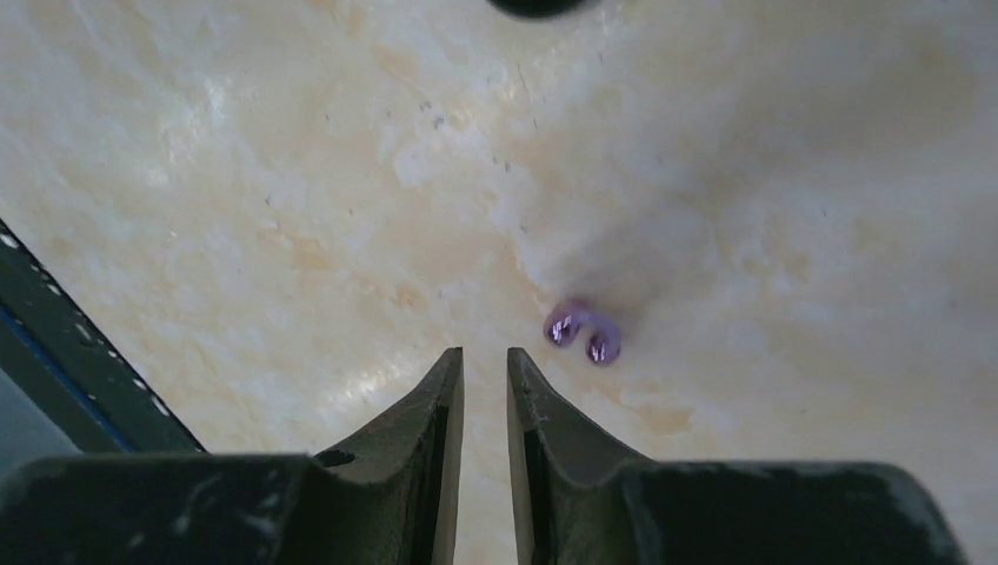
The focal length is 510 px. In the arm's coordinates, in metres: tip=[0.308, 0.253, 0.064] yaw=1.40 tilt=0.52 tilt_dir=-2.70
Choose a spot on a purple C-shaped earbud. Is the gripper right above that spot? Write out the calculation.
Purple C-shaped earbud: at (573, 314)
Going straight down, the gripper lands at: (528, 287)
Gap right in the image ~ 0.018 m
Gap up in the image ~ -0.008 m
Image right, in the arm's axes = (cos(yaw), sin(yaw)) = (cos(1.40), sin(1.40)) = (0.170, 0.985)
Image up, in the arm's axes = (-sin(yaw), cos(yaw)) = (-0.985, 0.170)
Move = gap right * image right + gap up * image up = 0.018 * (0.170, 0.985) + (-0.008) * (-0.985, 0.170) = (0.011, 0.016) m
New position = tip + move = (0.308, 0.253) + (0.011, 0.016) = (0.319, 0.269) m
Distance to move = sqrt(0.011**2 + 0.016**2) = 0.019 m
Lined up (within 0.02 m)? 0.019 < 0.02, so yes
